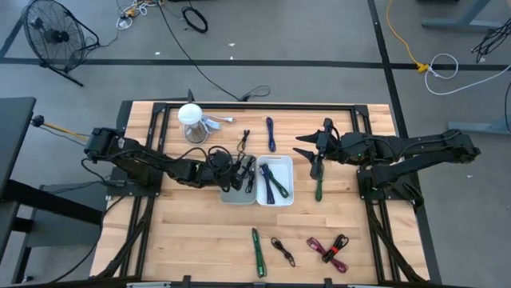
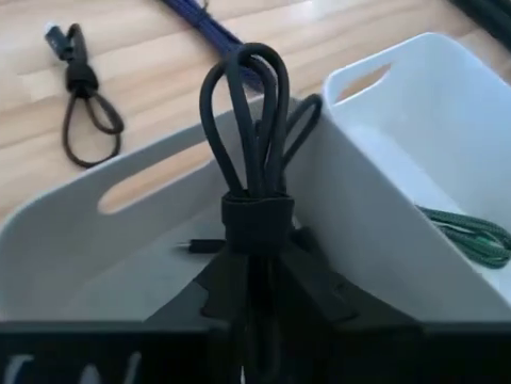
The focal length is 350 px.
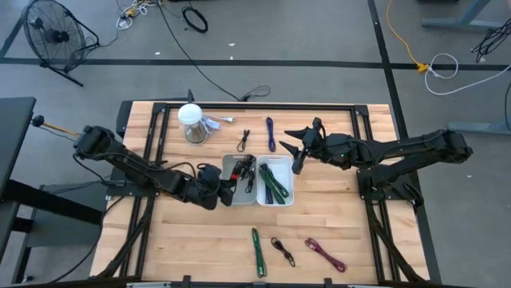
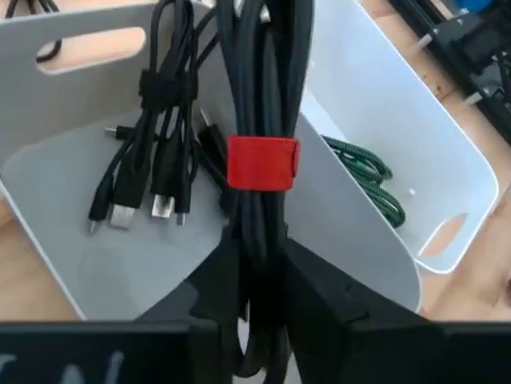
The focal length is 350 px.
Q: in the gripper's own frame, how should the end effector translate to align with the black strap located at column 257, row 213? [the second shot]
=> 2 millimetres to the left, 19 millimetres up.
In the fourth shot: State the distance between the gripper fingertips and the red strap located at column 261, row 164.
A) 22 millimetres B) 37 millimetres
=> B
